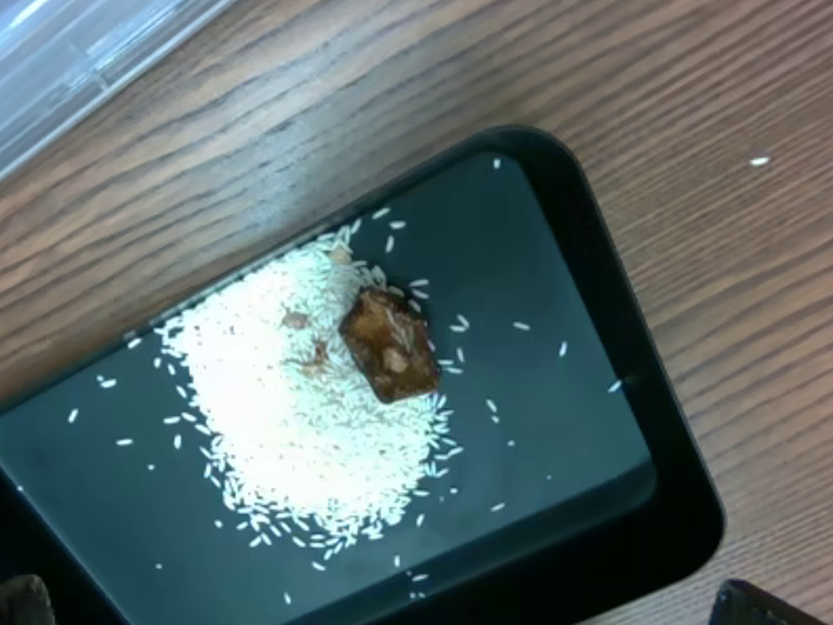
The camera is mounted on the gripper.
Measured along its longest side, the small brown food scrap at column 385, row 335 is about 4 cm.
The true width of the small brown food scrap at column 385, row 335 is 3 cm.
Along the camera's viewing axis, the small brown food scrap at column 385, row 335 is 25 cm out.
